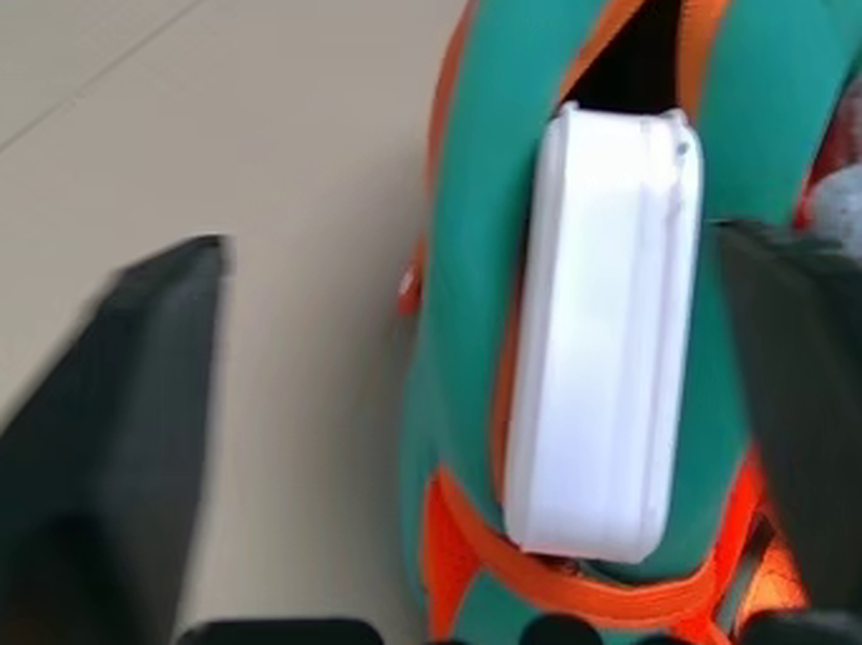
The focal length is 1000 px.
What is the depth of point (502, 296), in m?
0.21
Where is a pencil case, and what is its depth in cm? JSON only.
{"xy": [603, 333], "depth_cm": 18.3}
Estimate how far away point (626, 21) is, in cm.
22.8
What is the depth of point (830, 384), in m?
0.09
